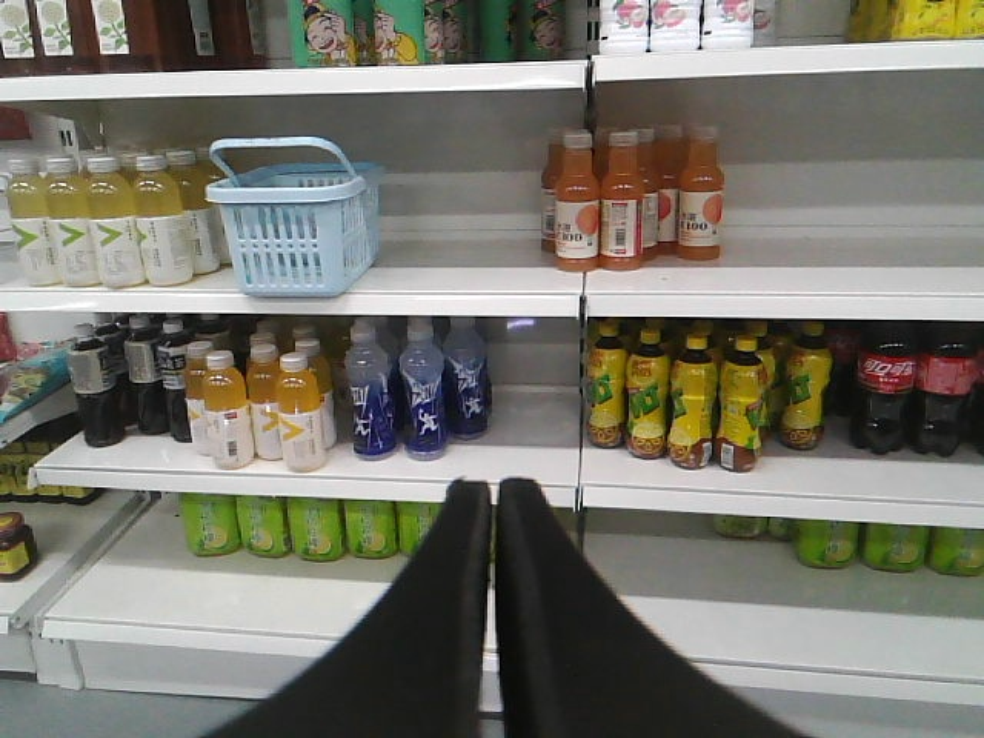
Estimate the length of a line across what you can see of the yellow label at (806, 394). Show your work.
Physical size: about 12.9 cm
Edge pixels: (803, 429), (811, 349)
Size in pixels = sqrt((811 - 803)^2 + (429 - 349)^2) = 80 px
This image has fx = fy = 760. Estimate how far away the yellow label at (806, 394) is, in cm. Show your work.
Depth = focal length * physical size / size in pixels = 760 * 12.9 / 80 = 122.5 cm
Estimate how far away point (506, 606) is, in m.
0.10
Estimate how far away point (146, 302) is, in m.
1.11
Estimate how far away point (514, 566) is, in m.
0.09
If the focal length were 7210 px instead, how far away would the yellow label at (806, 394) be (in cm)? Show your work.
Depth = focal length * physical size / size in pixels = 7210 * 12.9 / 80 = 1162.6 cm
